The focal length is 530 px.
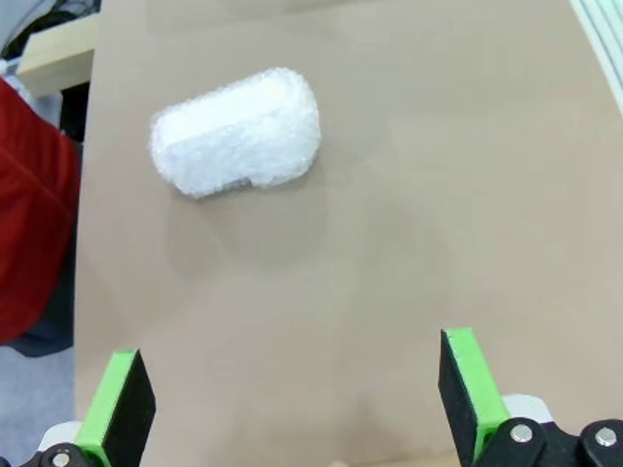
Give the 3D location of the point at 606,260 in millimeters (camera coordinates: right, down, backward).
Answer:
(281, 29, -456)

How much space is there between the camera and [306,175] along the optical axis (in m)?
0.522

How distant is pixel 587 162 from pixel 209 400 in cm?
43.3

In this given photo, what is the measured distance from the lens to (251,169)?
0.478m

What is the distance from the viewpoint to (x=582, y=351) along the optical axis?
433 mm

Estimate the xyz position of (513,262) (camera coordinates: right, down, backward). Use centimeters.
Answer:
(18.6, 2.8, -46.9)

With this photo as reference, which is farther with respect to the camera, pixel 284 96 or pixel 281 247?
pixel 281 247

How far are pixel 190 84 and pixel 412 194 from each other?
278mm

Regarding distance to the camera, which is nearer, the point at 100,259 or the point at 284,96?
the point at 284,96

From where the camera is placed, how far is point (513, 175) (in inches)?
19.52

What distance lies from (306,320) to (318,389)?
63mm

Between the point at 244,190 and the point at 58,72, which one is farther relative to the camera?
the point at 58,72

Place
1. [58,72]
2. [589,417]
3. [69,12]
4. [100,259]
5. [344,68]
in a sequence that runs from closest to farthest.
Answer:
[589,417] < [100,259] < [344,68] < [58,72] < [69,12]

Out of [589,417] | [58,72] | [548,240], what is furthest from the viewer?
[58,72]

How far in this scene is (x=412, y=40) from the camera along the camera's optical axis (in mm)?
561

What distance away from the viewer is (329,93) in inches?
21.65

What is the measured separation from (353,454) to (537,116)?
0.376 meters

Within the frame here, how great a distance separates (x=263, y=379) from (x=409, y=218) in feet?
0.654

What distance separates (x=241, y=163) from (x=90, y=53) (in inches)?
50.50

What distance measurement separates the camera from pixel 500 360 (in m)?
0.442

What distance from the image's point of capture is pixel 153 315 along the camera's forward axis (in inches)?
19.42

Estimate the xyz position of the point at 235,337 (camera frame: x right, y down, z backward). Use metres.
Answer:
(-0.068, 0.095, -0.478)

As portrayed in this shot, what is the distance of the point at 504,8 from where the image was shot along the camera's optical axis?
564 mm
